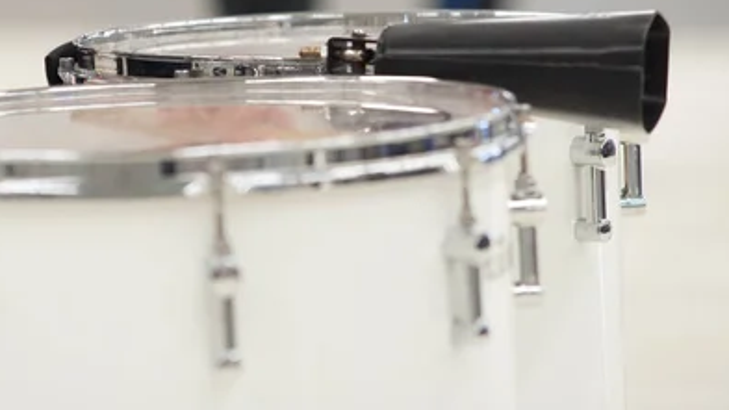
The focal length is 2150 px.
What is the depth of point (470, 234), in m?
1.01
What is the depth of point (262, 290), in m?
0.98
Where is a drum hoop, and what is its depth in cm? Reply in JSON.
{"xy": [158, 166], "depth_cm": 96.1}
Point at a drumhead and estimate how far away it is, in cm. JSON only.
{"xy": [166, 138], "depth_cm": 105.6}
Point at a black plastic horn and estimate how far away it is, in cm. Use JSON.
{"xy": [546, 60], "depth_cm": 115.8}
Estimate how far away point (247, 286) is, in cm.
97.8
